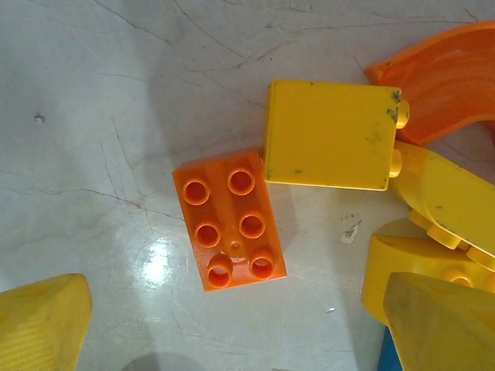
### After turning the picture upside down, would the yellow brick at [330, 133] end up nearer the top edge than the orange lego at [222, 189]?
no

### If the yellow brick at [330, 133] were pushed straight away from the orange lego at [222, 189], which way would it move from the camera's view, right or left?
right

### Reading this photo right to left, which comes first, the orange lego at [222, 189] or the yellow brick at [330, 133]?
the yellow brick

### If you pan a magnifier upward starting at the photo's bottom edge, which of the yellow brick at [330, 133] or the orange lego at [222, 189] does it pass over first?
the orange lego

